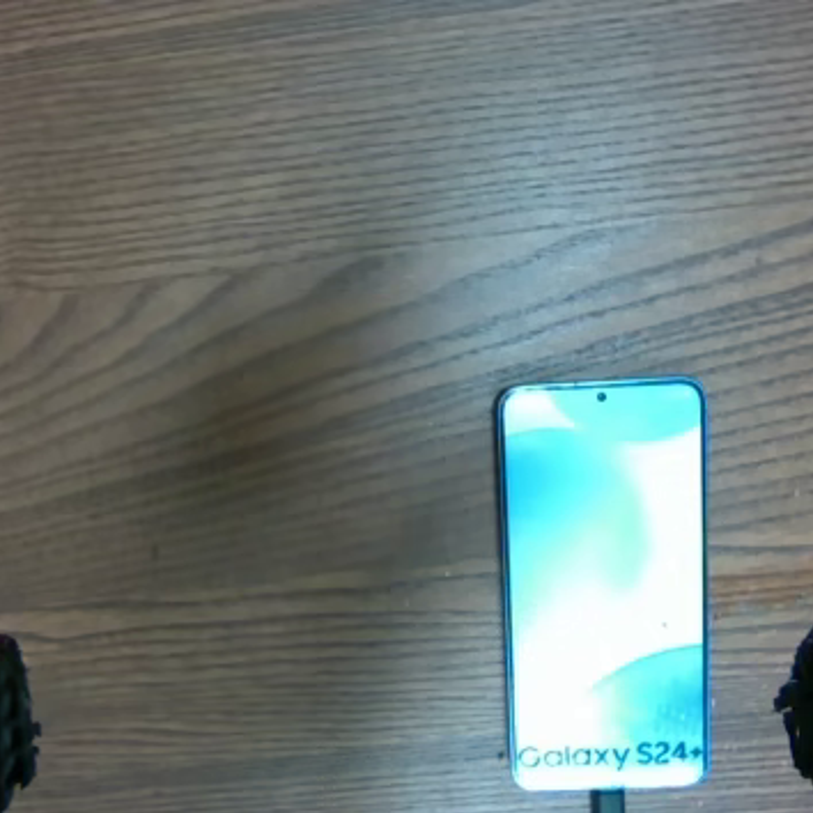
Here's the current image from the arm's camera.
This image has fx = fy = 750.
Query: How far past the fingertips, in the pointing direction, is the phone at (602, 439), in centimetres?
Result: 17.0
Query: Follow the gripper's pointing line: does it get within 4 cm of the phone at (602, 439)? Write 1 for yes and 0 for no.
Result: 0
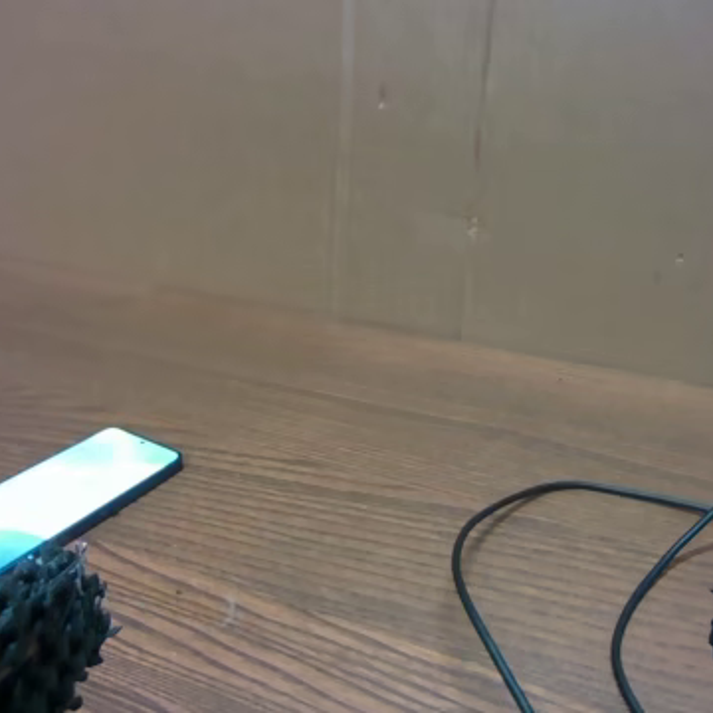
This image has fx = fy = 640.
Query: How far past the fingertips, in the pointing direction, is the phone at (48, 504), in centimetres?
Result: 24.0
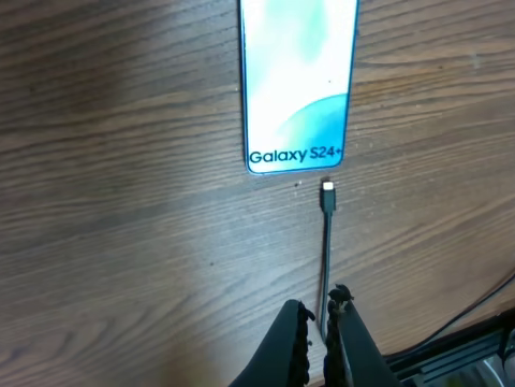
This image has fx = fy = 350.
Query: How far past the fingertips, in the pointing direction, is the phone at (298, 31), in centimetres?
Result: 17.1
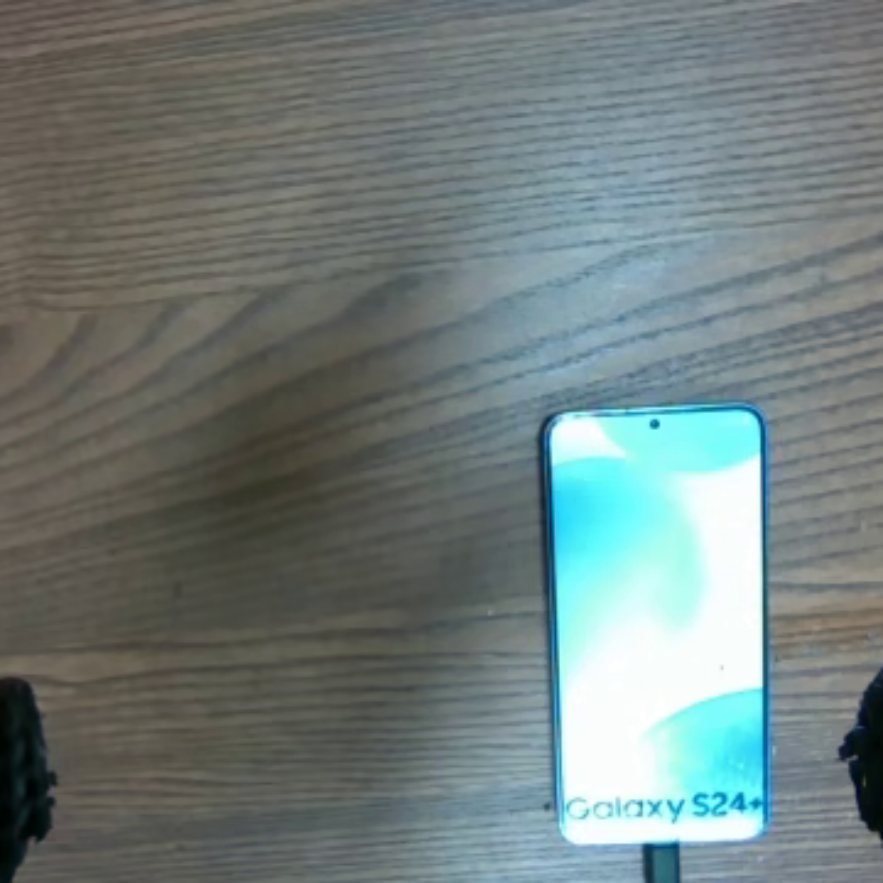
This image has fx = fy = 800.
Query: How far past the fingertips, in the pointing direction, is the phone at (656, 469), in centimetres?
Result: 17.0
